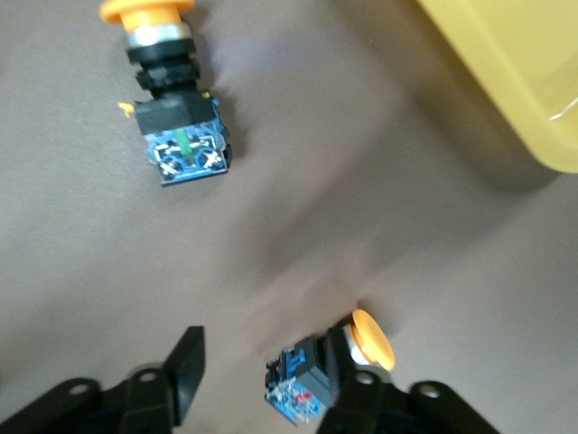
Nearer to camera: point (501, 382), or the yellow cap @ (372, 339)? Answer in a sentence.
For point (501, 382) versus the yellow cap @ (372, 339), closer to the camera is the yellow cap @ (372, 339).
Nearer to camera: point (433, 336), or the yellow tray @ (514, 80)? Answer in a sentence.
For point (433, 336) versus the yellow tray @ (514, 80), closer to the camera is the yellow tray @ (514, 80).
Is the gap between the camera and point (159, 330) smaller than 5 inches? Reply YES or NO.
NO
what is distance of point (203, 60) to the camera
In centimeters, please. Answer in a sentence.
From the viewpoint of this photo, point (203, 60) is 17.3 centimeters away.
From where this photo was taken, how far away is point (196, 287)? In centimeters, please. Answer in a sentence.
Point (196, 287) sits 21.2 centimeters from the camera.
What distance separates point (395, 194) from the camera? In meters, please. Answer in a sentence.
Measured from the camera, point (395, 194) is 0.201 meters away.
